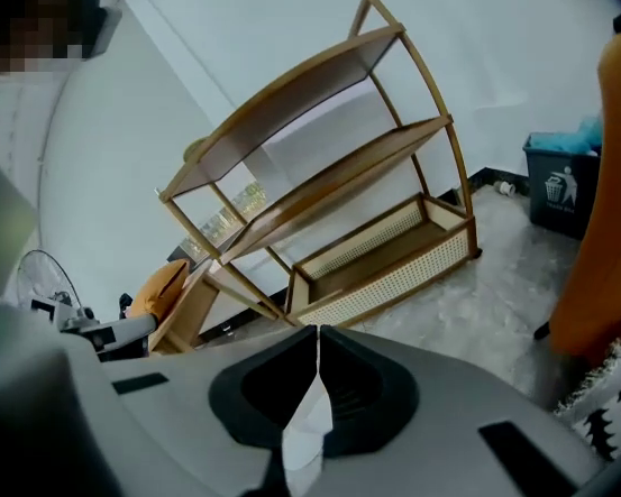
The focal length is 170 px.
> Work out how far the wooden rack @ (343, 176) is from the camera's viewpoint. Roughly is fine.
about 300 mm
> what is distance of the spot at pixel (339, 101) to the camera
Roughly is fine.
about 464 mm
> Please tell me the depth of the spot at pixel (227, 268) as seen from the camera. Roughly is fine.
about 446 mm
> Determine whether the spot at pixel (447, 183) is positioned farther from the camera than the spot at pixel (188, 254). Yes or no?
no
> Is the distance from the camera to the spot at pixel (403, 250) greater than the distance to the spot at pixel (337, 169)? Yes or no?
yes
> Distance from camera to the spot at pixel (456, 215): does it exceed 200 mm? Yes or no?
yes
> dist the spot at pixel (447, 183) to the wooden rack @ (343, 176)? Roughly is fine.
about 624 mm
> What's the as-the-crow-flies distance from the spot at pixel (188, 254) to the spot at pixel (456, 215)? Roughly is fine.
about 1304 mm
